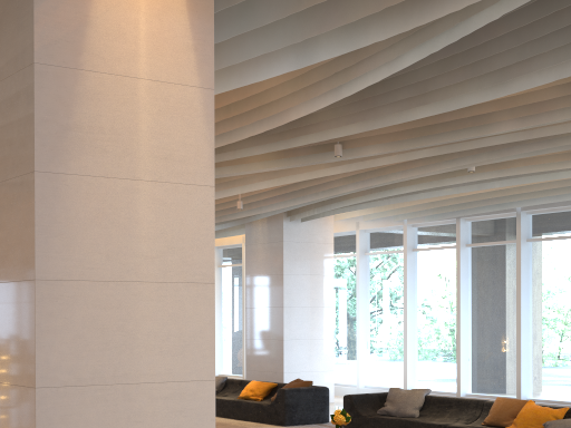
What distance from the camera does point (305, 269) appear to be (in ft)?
62.8

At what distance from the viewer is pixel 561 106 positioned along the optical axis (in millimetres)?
9528

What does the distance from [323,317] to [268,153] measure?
7645 mm

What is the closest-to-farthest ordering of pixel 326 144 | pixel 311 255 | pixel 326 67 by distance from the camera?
pixel 326 67, pixel 326 144, pixel 311 255

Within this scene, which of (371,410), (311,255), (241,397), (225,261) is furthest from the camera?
(225,261)

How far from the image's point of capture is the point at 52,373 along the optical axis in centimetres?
561

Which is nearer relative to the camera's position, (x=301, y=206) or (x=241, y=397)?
(x=241, y=397)

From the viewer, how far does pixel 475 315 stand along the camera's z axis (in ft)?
60.7

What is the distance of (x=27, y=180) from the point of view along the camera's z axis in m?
5.74

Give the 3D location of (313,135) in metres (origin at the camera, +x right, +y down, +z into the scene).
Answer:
(0.29, -0.82, 10.63)

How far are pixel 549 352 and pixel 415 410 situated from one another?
4712 mm

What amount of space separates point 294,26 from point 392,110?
8.75ft

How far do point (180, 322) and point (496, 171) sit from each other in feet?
26.7

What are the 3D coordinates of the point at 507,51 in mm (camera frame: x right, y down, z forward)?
(1763, -1276, 8265)

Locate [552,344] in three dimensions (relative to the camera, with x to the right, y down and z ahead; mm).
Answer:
(4544, 2249, 17141)

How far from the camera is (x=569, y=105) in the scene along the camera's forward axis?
9.47m

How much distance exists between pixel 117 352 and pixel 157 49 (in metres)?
1.90

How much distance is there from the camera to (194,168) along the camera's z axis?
634 centimetres

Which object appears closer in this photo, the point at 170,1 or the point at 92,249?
the point at 92,249

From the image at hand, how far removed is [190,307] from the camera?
6.23 m

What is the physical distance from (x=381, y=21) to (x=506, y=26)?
1.52 meters

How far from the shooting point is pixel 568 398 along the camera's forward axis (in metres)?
16.8

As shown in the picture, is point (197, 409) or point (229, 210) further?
point (229, 210)
